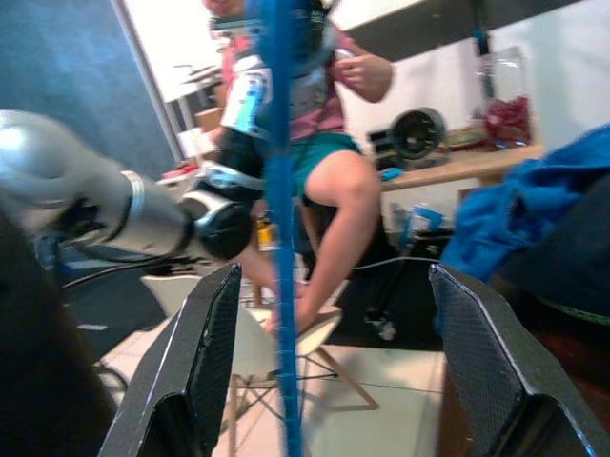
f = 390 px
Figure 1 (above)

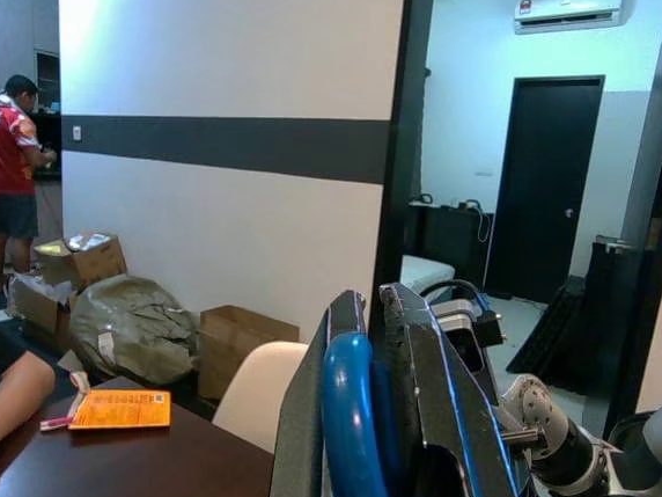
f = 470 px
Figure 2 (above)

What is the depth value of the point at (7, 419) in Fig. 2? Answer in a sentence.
Seen from the camera, the point at (7, 419) in Fig. 2 lies at a depth of 66.7 cm.
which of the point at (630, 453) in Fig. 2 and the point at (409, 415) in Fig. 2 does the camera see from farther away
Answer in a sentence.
Between the point at (630, 453) in Fig. 2 and the point at (409, 415) in Fig. 2, the object deeper in the scene is the point at (630, 453) in Fig. 2.
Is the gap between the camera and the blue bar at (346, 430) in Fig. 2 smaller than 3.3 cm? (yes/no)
no
